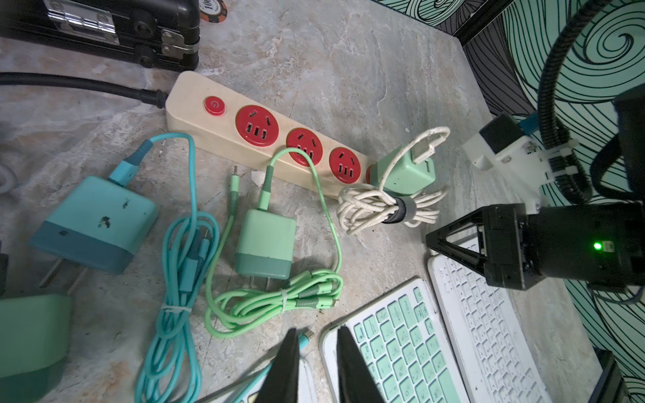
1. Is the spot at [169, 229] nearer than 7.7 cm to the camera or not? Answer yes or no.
No
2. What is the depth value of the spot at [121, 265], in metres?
0.135 m from the camera.
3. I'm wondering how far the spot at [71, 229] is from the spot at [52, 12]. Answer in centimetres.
Around 12.9 cm, point to point.
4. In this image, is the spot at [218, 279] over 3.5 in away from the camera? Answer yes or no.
Yes
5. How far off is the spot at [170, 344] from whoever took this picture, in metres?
It's 0.145 m away.
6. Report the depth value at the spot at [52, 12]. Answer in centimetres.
Its depth is about 14.1 cm.
